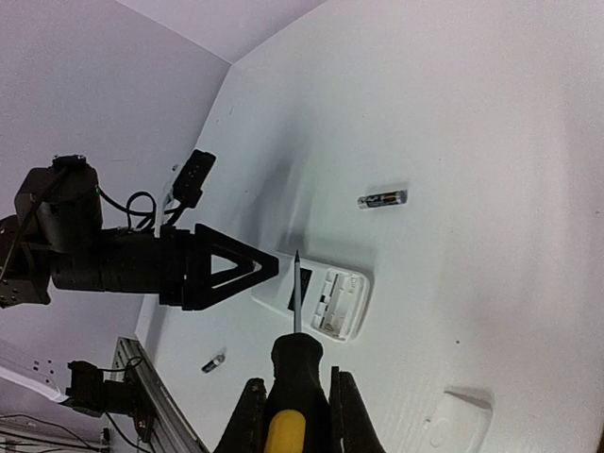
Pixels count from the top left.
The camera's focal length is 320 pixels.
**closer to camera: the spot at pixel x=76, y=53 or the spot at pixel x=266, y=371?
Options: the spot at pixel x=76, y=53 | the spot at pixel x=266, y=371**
the spot at pixel x=266, y=371

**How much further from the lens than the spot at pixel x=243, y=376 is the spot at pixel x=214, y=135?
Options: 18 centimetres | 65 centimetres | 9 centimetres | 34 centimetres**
34 centimetres

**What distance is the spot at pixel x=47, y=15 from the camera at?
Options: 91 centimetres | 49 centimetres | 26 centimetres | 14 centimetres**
49 centimetres

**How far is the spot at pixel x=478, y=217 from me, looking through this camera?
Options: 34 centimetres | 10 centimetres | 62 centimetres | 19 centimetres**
19 centimetres

